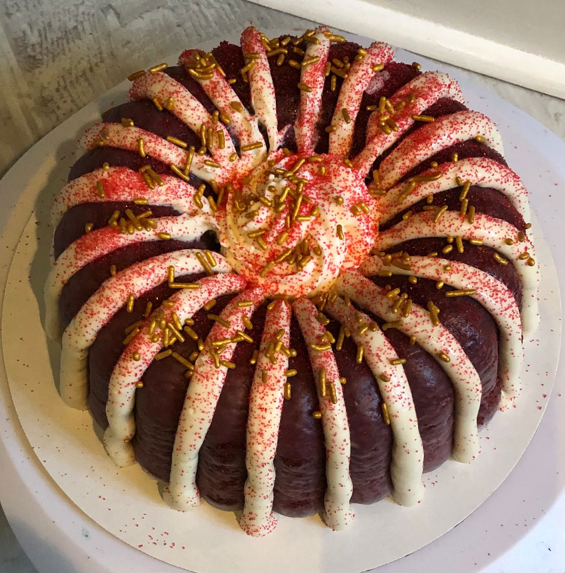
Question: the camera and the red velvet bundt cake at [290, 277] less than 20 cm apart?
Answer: No

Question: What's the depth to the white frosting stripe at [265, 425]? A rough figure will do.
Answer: 44 cm

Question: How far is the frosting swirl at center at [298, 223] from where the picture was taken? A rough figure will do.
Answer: 47 cm

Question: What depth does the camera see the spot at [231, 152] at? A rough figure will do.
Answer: 49 cm

